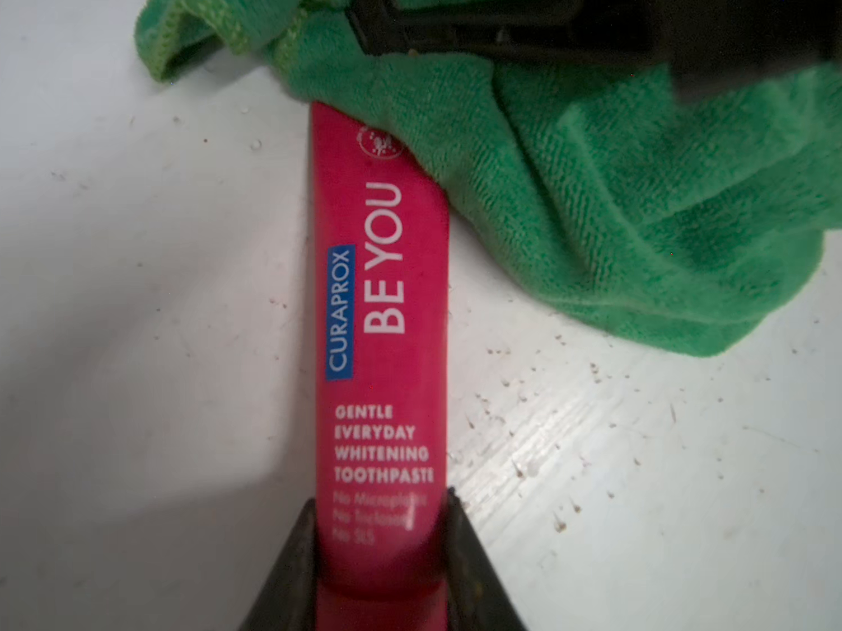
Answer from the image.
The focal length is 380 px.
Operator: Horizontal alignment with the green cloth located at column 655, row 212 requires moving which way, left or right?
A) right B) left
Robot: A
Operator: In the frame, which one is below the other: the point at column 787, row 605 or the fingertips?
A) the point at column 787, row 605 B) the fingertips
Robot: A
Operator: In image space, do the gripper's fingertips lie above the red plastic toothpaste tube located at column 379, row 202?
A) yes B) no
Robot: B
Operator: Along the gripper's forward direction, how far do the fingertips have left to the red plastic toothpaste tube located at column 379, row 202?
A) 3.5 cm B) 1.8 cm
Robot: A
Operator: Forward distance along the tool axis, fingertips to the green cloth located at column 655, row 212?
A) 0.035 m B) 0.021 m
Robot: B
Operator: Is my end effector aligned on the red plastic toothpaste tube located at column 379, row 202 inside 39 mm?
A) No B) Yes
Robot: A
